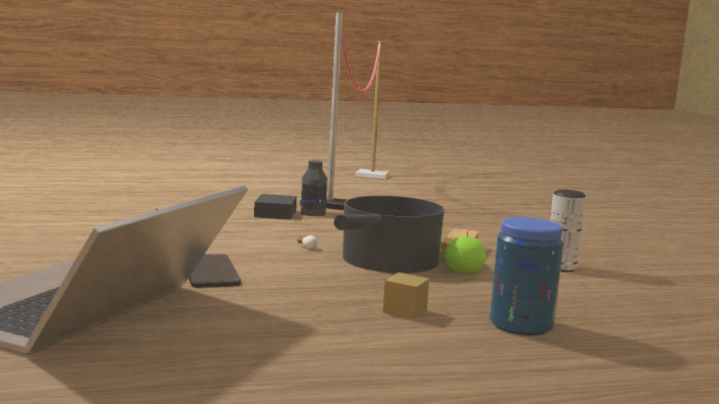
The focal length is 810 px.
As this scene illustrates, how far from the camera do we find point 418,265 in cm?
132.7

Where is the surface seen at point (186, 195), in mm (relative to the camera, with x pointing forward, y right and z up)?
(1827, -392, 15)

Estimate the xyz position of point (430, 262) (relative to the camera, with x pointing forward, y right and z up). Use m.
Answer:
(1.344, 0.117, -0.100)

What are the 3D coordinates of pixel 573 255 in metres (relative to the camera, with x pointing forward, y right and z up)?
(1.376, 0.360, -0.089)

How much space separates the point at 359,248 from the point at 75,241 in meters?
0.50

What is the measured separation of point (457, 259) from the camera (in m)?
1.31

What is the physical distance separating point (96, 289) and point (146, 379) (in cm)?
13.5

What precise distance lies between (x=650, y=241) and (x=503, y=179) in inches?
26.94

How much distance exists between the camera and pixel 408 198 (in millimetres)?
1456

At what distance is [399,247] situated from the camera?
1309 millimetres

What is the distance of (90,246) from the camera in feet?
2.77

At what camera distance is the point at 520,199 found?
78.82 inches

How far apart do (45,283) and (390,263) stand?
52.9 cm

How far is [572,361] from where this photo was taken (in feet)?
3.26

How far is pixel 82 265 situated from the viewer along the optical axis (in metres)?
0.86

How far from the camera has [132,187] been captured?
188.4cm
